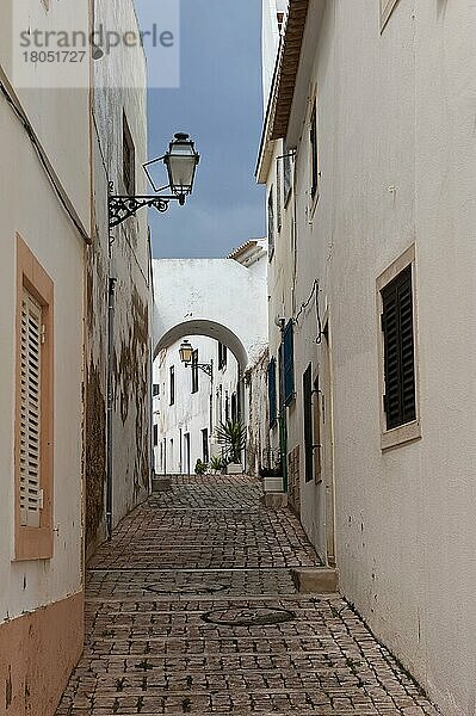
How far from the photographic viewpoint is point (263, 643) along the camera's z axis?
8.67 meters

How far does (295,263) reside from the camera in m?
17.2

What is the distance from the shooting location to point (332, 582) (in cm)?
1092

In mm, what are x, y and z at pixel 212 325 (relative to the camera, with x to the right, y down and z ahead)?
(-629, -824, 30453)

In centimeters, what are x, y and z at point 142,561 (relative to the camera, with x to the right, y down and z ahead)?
(-105, 223, 1329)

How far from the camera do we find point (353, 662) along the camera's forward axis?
7949mm

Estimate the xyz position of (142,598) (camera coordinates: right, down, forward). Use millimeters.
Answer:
(-835, 2103, 10609)

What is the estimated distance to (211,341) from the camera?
136 feet

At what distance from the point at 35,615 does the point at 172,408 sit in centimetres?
4220

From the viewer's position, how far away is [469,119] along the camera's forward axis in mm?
5781

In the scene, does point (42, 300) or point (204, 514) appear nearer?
point (42, 300)

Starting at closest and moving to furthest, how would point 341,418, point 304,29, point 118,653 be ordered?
1. point 118,653
2. point 341,418
3. point 304,29

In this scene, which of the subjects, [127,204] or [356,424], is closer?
[356,424]

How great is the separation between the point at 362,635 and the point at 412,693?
188 cm

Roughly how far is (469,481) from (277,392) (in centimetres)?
1557

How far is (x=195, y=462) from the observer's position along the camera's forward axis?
1704 inches

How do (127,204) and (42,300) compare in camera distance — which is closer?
(42,300)

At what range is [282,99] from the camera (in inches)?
586

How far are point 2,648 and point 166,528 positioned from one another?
448 inches

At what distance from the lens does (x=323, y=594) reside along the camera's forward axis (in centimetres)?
1079

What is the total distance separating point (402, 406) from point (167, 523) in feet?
32.7

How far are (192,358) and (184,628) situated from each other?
98.9 feet

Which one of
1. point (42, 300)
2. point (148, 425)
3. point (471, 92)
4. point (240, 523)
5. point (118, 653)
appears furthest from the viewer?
point (148, 425)
